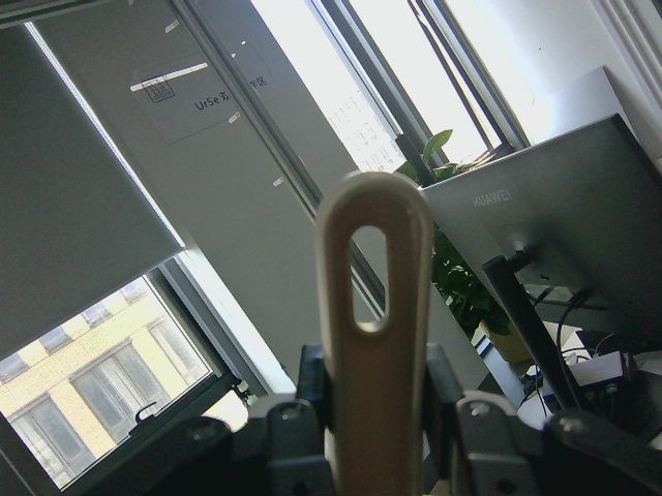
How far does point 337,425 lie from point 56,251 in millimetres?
1727

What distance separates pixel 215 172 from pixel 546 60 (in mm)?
2487

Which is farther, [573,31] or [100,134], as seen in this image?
[573,31]

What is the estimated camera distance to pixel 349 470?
14.4cm

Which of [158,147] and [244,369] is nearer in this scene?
[158,147]

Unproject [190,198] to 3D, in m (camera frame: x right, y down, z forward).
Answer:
(-0.548, -0.179, 1.792)

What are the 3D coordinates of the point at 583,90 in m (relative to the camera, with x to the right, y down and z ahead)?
(1.590, -1.018, 3.127)

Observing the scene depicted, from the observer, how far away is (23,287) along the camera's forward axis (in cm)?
153.1

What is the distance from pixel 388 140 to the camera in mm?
2891

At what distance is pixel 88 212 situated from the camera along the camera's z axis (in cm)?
166.1

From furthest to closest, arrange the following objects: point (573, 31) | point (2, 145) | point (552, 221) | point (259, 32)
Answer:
point (573, 31) → point (259, 32) → point (2, 145) → point (552, 221)

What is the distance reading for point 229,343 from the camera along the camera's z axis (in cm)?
198.1

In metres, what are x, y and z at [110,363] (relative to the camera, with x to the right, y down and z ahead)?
(-0.883, 0.449, 1.865)

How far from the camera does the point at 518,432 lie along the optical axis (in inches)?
3.92

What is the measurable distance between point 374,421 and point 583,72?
139.25 inches

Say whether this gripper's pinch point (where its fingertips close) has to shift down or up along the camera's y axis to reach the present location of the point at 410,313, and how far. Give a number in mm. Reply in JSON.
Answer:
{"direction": "up", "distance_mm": 21}

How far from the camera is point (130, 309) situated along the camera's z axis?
193.3cm

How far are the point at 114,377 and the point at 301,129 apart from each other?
4.183ft

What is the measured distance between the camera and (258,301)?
6.040 feet

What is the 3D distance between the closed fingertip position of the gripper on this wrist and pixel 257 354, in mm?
1838

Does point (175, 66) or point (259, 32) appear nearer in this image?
point (175, 66)

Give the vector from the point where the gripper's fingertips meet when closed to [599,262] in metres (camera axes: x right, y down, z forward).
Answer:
(0.335, -0.017, 0.482)

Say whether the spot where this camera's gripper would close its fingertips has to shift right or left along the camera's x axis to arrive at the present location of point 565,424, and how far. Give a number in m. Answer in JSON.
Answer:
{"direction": "right", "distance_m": 0.037}

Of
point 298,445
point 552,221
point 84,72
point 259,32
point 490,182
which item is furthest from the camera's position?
point 259,32

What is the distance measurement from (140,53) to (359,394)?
6.530 feet

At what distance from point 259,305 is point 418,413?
5.705 ft

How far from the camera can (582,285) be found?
2.297ft
